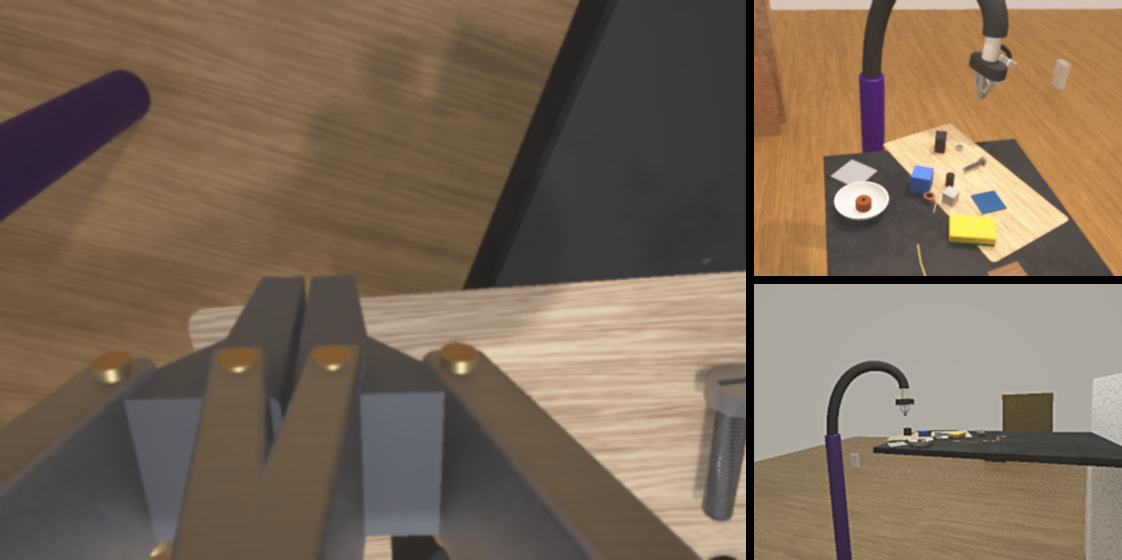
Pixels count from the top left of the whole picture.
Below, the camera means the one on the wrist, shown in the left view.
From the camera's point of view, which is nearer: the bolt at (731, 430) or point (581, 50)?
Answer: The nearer one is point (581, 50).
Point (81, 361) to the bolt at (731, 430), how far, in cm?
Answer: I'd say 136.2 cm.
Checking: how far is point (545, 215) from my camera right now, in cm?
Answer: Looks like 20.8 cm.
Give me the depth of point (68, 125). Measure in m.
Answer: It's about 0.787 m away.
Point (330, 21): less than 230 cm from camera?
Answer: yes
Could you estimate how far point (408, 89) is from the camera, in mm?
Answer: Close to 1066 mm.
